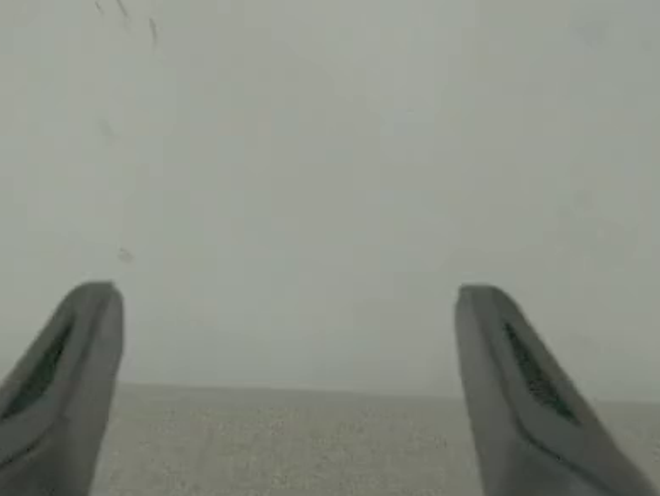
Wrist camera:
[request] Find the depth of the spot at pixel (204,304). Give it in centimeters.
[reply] about 57.6 centimeters
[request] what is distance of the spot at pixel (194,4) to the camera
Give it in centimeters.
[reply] about 52.5 centimeters
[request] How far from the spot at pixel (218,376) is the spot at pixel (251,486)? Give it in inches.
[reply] about 7.5 inches
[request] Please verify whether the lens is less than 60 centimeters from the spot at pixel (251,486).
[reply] yes
